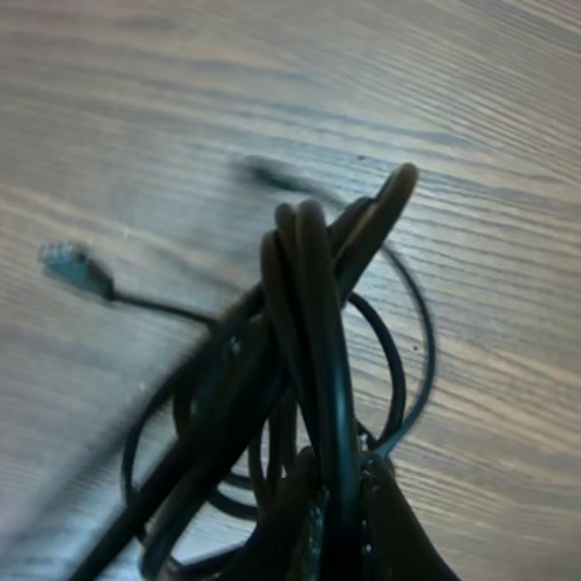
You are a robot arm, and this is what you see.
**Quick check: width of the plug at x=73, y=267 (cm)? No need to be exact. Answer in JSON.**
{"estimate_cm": 2}

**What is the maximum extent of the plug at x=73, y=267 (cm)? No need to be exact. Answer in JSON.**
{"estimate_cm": 4}

